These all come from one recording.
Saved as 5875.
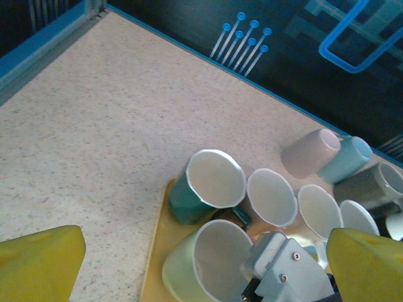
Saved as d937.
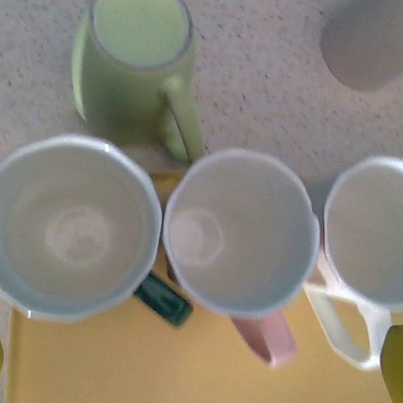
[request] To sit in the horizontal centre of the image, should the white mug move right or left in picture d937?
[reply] left
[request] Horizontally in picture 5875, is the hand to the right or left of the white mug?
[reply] left
